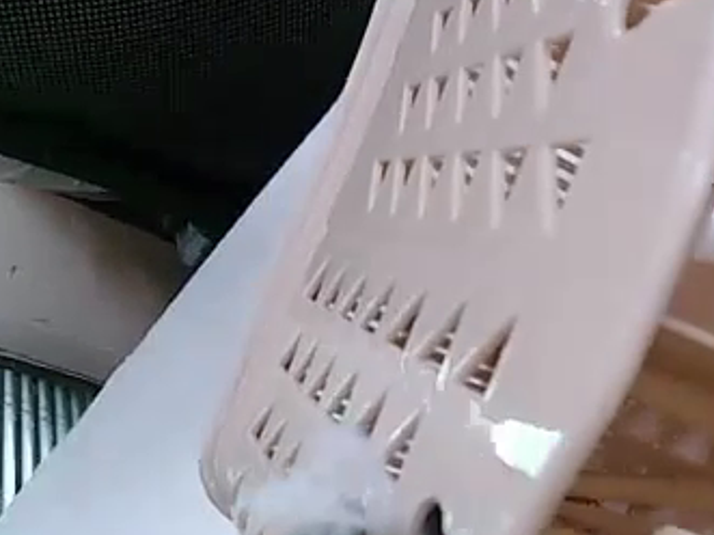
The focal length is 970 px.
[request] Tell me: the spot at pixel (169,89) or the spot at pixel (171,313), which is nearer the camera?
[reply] The spot at pixel (171,313)
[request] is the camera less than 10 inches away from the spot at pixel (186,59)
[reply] No
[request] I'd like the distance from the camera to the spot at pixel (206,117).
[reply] 26.2 inches
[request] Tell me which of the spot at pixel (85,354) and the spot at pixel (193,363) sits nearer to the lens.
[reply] The spot at pixel (193,363)
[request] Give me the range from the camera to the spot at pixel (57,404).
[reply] 43.9 inches
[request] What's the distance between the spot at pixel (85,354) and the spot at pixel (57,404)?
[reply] 2.5 inches
